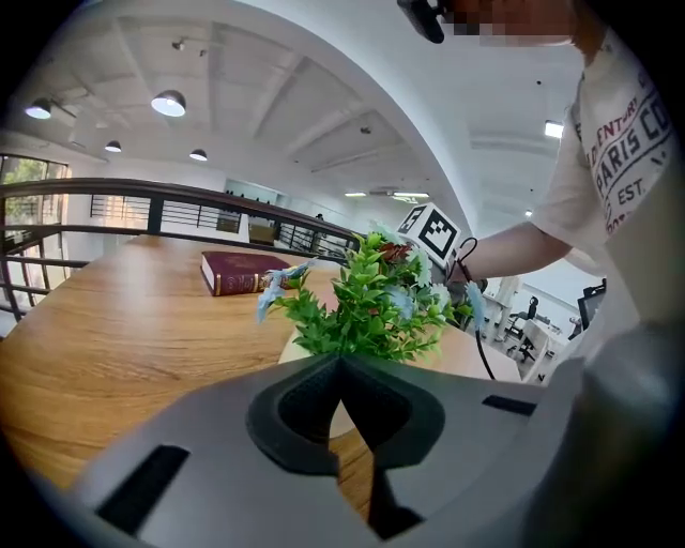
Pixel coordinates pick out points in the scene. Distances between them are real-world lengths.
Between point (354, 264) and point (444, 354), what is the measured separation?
13.45 inches

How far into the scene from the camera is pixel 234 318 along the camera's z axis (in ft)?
0.736

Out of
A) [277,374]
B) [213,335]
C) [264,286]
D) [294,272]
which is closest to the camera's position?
[277,374]

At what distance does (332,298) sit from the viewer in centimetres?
44.6

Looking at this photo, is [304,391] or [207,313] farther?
[207,313]

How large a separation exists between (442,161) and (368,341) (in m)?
2.258

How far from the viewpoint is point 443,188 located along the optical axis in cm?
193.7

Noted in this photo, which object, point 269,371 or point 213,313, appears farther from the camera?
point 213,313

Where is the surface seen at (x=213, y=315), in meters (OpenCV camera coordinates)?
(-0.194, 0.063, 0.210)

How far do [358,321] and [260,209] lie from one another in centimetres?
79.8

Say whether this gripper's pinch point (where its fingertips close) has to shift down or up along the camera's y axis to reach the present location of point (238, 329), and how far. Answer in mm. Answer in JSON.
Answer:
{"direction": "down", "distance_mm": 26}

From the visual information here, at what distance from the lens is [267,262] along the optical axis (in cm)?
40.5

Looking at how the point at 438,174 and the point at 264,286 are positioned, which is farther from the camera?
the point at 438,174

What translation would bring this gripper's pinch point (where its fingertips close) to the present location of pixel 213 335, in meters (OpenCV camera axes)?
(-0.174, 0.027, 0.065)

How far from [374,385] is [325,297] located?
36.7 cm

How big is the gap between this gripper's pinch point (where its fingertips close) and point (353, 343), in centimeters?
1.3

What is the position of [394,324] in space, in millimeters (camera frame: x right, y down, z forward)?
(46, 41, 126)

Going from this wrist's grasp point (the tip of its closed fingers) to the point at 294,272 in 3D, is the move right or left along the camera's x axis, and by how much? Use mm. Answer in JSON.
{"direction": "left", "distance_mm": 40}

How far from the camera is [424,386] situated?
5.6 centimetres

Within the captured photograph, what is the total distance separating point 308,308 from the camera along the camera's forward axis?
12.1cm

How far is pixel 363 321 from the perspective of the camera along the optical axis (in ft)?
0.398

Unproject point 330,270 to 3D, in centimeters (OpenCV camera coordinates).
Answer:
(-4.2, -2.1, 77.1)

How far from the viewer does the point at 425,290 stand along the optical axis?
136mm

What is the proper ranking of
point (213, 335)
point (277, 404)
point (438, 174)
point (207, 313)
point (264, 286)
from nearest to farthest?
point (277, 404) < point (213, 335) < point (207, 313) < point (264, 286) < point (438, 174)

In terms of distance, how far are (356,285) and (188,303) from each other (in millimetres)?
277

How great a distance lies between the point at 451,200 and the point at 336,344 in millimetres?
3031

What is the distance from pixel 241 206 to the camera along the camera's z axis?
2.140 ft
